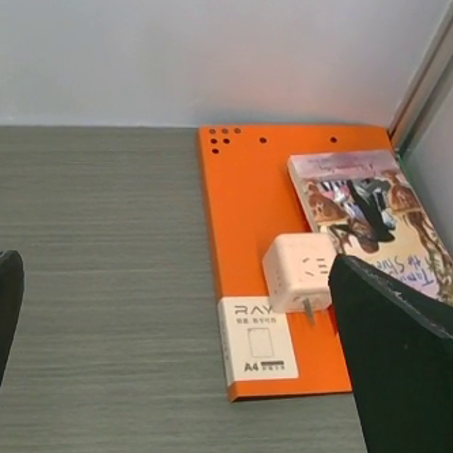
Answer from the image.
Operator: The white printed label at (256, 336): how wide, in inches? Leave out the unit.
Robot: 2.5
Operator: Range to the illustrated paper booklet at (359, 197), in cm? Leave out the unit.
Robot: 55.9
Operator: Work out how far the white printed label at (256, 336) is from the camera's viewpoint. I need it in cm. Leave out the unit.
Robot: 48.7
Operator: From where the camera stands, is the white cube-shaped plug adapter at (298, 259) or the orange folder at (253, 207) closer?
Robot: white cube-shaped plug adapter
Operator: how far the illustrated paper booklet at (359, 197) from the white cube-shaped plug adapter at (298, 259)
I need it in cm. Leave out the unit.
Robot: 12.9
